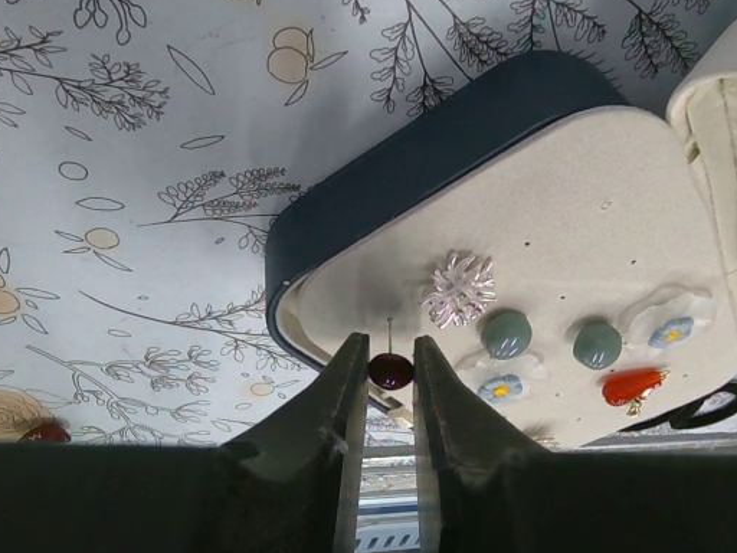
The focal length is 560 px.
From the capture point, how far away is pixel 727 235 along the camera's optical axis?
0.144 m

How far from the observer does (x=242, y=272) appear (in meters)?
0.175

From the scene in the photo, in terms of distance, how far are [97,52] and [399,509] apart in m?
0.287

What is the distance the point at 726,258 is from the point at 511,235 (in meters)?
0.068

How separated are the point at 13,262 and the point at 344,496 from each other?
0.419 feet

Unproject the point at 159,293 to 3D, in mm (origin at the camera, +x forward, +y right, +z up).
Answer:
(176, -65, -5)

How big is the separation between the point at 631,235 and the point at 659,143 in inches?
1.07

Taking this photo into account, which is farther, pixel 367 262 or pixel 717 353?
pixel 717 353

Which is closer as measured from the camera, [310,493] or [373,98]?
[310,493]

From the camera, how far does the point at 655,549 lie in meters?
0.030

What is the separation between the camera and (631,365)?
18.2 cm

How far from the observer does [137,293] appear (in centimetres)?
17.5

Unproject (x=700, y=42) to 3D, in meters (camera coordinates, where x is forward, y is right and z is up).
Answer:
(0.139, 0.086, 0.061)

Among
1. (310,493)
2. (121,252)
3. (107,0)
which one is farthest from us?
(121,252)

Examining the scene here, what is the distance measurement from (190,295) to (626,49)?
0.470ft

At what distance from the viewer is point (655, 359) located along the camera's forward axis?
0.594 ft

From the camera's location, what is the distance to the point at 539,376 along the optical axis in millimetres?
176

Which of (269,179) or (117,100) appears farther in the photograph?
(269,179)

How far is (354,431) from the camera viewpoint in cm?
9.9

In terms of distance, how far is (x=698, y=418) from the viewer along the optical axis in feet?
0.989

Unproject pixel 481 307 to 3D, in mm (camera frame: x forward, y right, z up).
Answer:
(148, 30, -8)

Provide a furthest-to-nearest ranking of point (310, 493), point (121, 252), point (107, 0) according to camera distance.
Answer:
point (121, 252)
point (107, 0)
point (310, 493)

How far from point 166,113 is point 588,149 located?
9.7 centimetres
